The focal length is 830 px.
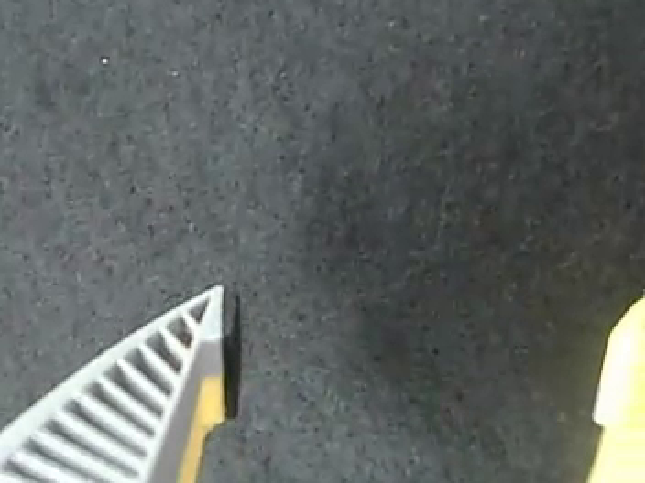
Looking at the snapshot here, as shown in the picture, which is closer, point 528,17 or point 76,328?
point 528,17

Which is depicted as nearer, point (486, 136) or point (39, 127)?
point (486, 136)

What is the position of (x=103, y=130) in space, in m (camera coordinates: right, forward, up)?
(-0.047, 0.175, 0.024)

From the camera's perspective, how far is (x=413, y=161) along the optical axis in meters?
0.15

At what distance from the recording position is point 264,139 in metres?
0.16

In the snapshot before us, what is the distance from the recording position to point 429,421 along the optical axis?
155mm

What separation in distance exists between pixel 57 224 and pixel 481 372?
96 millimetres

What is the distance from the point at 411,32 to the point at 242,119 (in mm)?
37

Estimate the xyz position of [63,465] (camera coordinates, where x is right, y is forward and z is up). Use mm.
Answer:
(-29, 94, -25)

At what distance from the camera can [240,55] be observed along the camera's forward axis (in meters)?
0.16

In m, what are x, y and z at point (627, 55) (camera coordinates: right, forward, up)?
(0.051, 0.139, 0.031)

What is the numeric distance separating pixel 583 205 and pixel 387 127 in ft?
0.12

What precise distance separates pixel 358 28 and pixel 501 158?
0.04 metres

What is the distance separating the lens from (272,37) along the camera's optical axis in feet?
0.53

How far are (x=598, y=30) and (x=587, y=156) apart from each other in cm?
2.1

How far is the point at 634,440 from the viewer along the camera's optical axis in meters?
0.11

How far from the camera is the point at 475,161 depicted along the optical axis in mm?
148

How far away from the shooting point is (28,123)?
0.599ft

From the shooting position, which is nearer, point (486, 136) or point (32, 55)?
point (486, 136)

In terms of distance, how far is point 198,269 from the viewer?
168 millimetres

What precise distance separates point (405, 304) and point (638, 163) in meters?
0.05
